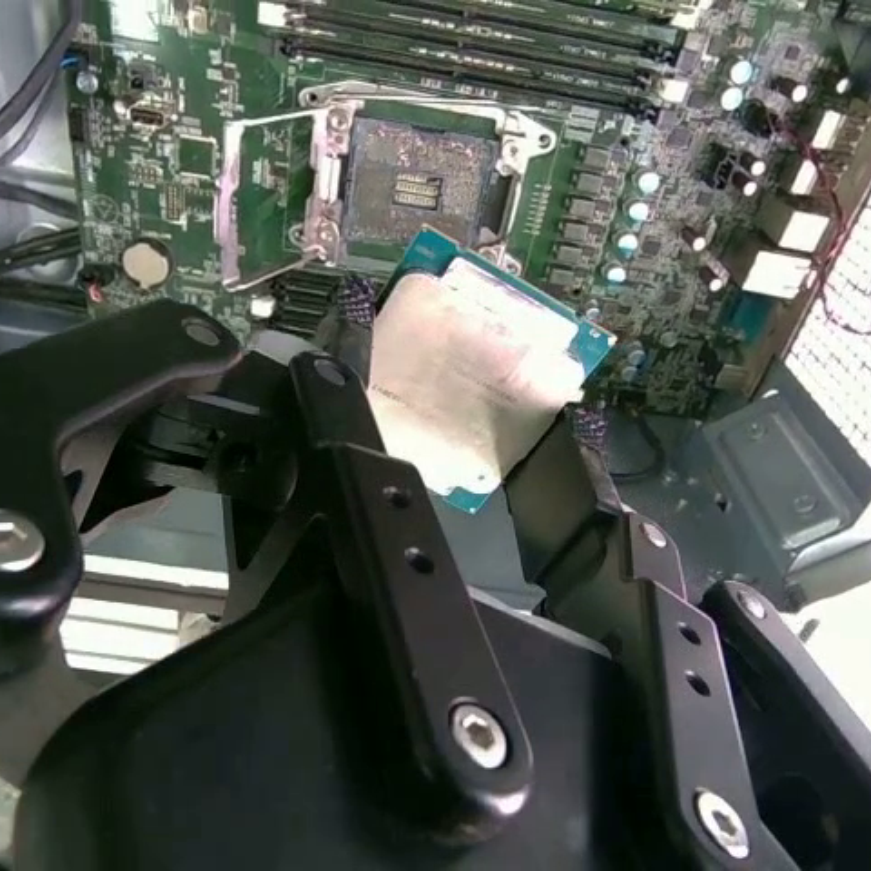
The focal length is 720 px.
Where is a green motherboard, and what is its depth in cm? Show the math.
Location: (592, 144)
Edges: (84, 207), (757, 207)
Size in the image = 757 - 84 = 673 px
Actual size ~ 28.5 cm
Distance from the camera = focal length * actual size / size in the image = 720 * 28.5 / 673 = 30.5 cm
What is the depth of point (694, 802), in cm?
6.7
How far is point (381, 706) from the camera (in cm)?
6.5
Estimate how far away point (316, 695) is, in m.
0.066
